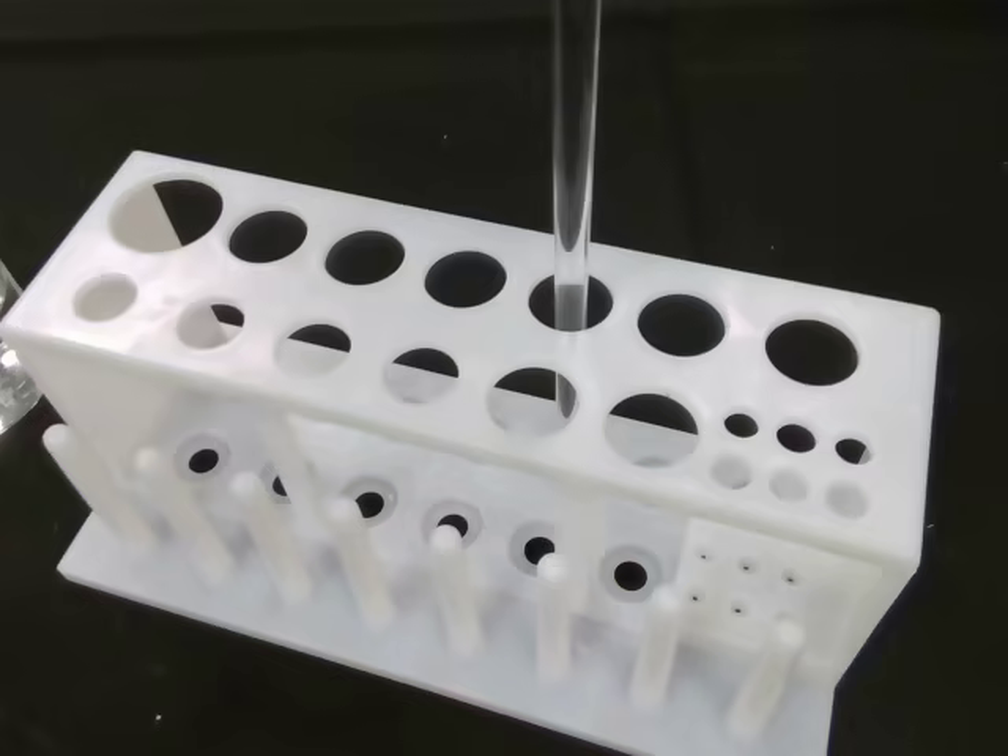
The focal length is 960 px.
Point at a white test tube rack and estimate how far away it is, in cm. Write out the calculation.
Pixel: (474, 410)
Endpoints: (37, 382), (919, 558)
Apparent size = sqrt((919 - 37)^2 + (558 - 382)^2) = 899 px
True size: about 22.5 cm
Depth = focal length * true size / apparent size = 960 * 22.5 / 899 = 24.0 cm
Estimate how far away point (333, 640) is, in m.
0.28
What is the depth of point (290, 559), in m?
0.27
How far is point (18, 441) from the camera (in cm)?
33.0
